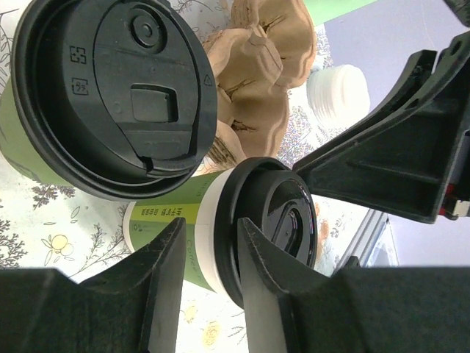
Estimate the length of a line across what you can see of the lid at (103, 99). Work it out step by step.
True size ≈ 7.9 cm
Edges: (16, 99), (216, 99)
Size in pixels = 216 - 16 = 200 px
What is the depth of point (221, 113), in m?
0.292
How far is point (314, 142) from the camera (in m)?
0.481
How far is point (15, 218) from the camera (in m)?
0.191
